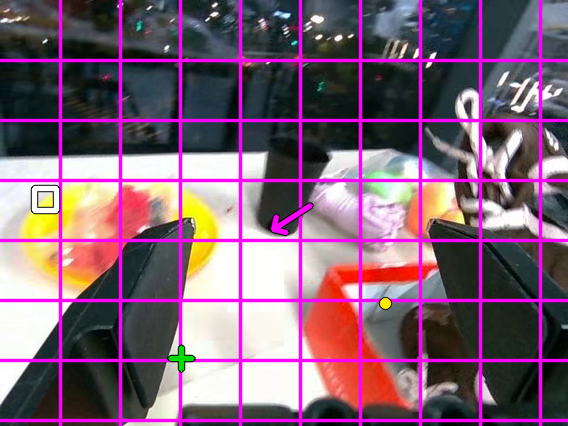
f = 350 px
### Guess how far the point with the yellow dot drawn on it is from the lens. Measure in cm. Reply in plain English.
Relative to the camera, the point with the yellow dot drawn on it sits at a depth of 34.5 centimetres.

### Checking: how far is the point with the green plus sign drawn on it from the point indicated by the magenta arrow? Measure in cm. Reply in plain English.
The distance from the point with the green plus sign drawn on it to the point indicated by the magenta arrow is 20.9 centimetres.

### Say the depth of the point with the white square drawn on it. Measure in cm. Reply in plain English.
From the viewpoint of this photo, the point with the white square drawn on it is 36.0 centimetres away.

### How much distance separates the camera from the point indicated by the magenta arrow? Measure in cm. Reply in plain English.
In camera coordinates, the point indicated by the magenta arrow has a depth of 45.1 centimetres.

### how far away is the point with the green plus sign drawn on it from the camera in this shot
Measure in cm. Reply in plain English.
From where the picture was taken, the point with the green plus sign drawn on it is about 27.9 centimetres away.

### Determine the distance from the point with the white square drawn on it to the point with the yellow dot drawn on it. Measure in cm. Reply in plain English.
The actual distance between the point with the white square drawn on it and the point with the yellow dot drawn on it is close to 36.3 centimetres.

